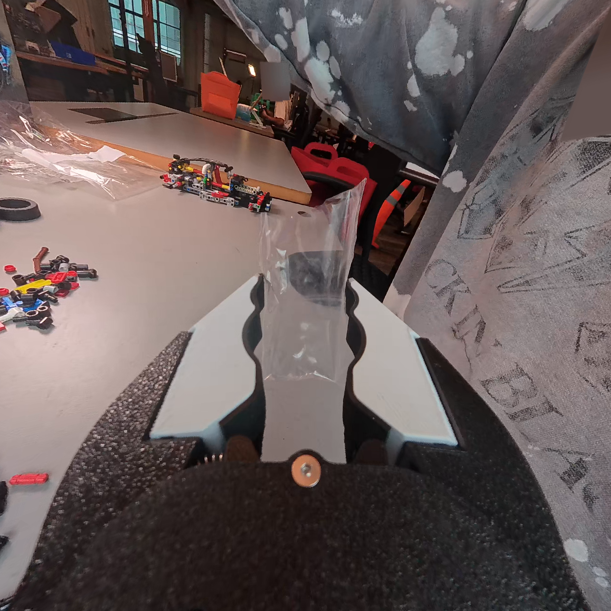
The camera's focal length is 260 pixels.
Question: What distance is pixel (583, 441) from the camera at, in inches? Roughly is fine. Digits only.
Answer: 6

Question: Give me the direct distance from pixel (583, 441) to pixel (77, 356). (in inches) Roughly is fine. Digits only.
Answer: 14

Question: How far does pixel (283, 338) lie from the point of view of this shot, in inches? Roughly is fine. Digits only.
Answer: 6

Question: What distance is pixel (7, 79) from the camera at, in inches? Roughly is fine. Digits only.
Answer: 18

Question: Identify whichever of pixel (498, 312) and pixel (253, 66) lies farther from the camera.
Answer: pixel (253, 66)

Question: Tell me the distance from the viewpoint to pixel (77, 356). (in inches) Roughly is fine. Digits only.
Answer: 8

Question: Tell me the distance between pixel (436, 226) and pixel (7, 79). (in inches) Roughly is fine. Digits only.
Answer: 29

